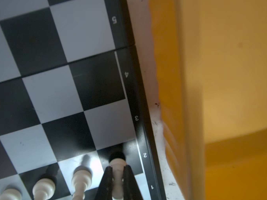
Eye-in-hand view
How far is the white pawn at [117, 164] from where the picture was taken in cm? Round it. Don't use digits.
ten centimetres
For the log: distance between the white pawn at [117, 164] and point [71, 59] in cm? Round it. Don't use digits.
eight centimetres
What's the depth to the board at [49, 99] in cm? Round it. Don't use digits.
nine centimetres
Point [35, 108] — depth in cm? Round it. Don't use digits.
nine centimetres
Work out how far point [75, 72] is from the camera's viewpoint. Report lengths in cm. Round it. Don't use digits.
nine centimetres
